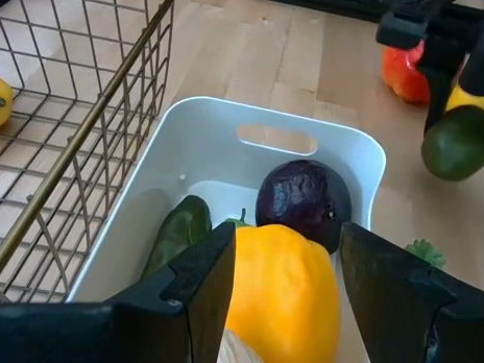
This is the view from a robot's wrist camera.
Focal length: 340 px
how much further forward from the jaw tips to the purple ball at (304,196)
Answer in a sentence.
The approach depth from the fingertips to the purple ball at (304,196) is about 93 mm.
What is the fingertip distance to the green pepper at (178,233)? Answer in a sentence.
The Euclidean distance from the gripper fingertips to the green pepper at (178,233) is 119 mm.
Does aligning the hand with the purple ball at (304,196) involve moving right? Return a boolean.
True
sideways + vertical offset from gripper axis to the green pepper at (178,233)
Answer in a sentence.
To center the green pepper at (178,233) on the tool axis, the gripper moves 61 mm left and 49 mm down.
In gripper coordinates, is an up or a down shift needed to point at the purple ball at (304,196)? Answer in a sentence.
In the gripper frame, the vertical direction toward the purple ball at (304,196) is down.
